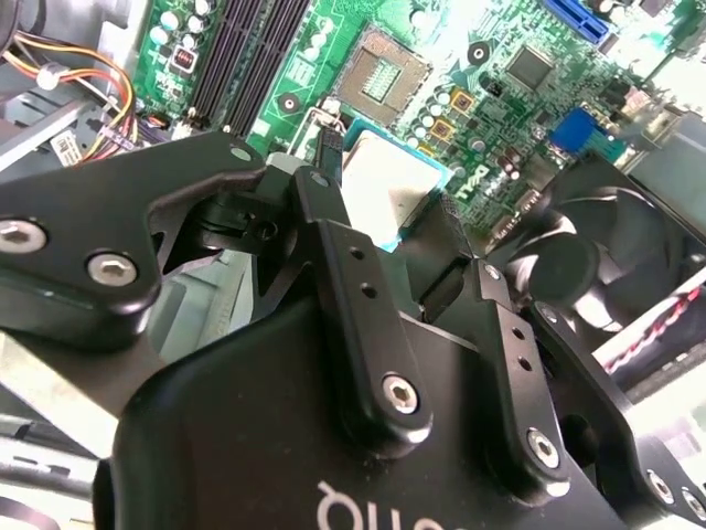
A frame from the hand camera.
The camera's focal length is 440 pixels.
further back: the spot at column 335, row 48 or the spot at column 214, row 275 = The spot at column 214, row 275
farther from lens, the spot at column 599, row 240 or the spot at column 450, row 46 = The spot at column 450, row 46
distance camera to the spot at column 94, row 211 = 7 centimeters
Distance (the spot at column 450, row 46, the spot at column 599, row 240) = 12 centimeters
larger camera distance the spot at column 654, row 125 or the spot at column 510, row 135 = The spot at column 510, row 135
